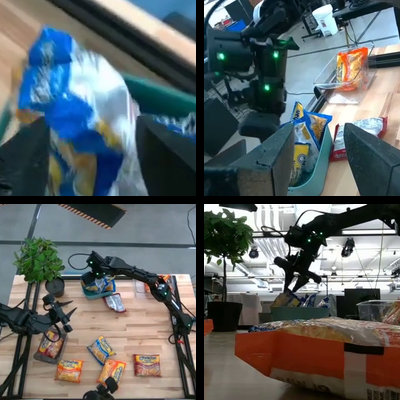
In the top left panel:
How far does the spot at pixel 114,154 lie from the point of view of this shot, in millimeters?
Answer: It's roughly 131 millimeters from the lens.
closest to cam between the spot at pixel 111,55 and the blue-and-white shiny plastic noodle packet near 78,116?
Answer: The blue-and-white shiny plastic noodle packet near 78,116, I think.
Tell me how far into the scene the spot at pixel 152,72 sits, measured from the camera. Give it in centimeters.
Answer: About 25.1 centimeters.
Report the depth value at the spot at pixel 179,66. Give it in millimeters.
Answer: The depth is 245 millimeters.
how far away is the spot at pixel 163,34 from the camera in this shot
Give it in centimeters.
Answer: 24.9 centimeters from the camera.
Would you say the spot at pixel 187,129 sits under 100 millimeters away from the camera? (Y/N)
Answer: N.
